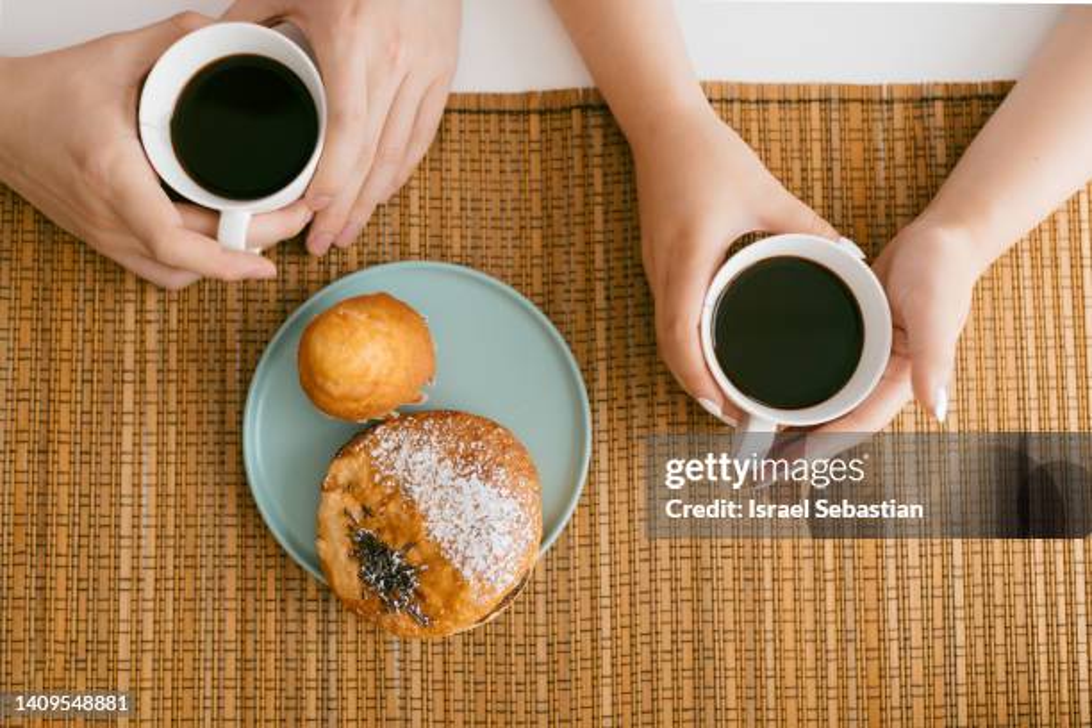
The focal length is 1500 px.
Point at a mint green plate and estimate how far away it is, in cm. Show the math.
Location: (468, 380)
Edges: (243, 434), (575, 363)
Span in pixels = sqrt((575 - 243)^2 + (434 - 363)^2) = 340 px
Real span ≈ 19.5 cm
Distance from the camera = focal length * real span / span in pixels = 1500 * 19.5 / 340 = 86.0 cm
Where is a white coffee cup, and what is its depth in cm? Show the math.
Location: (175, 84)
Edges: (220, 24), (227, 247)
Span in pixels = sqrt((227 - 220)^2 + (247 - 24)^2) = 223 px
Real span ≈ 11.9 cm
Distance from the camera = focal length * real span / span in pixels = 1500 * 11.9 / 223 = 80.0 cm
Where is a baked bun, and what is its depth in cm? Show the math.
Location: (430, 521)
Edges: (345, 603), (516, 439)
Span in pixels = sqrt((516 - 345)^2 + (603 - 439)^2) = 237 px
Real span ≈ 12.9 cm
Distance from the camera = focal length * real span / span in pixels = 1500 * 12.9 / 237 = 81.6 cm
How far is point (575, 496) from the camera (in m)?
0.852
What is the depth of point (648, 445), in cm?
88.0
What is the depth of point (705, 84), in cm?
88.4
